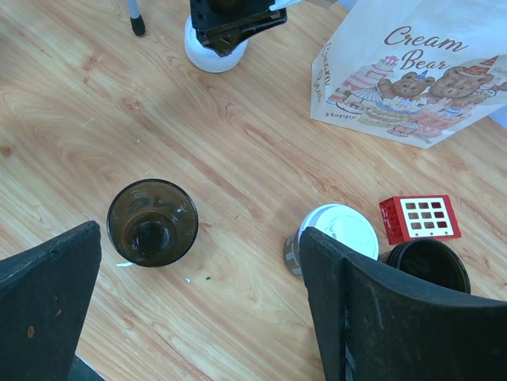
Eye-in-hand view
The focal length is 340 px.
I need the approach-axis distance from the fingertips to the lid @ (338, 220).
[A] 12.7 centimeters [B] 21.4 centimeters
A
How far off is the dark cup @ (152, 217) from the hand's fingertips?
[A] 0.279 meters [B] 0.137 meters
A
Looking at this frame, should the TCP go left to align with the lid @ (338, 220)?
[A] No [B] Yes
A
